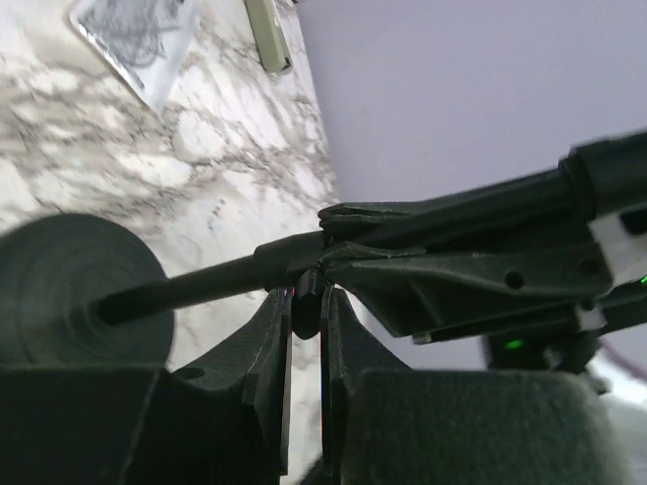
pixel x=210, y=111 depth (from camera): 384 mm
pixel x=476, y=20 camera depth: 670 mm
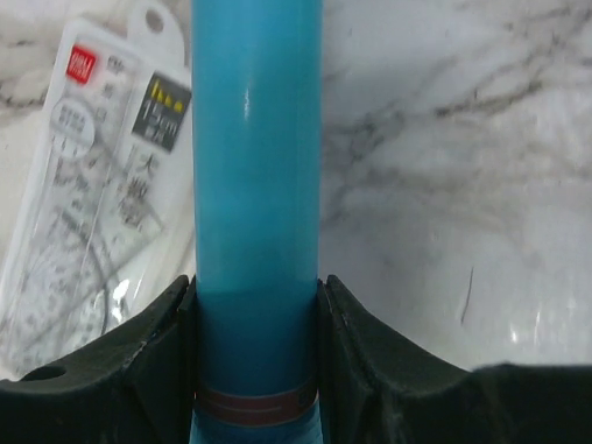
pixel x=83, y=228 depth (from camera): 190 mm
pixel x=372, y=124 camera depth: 151 mm
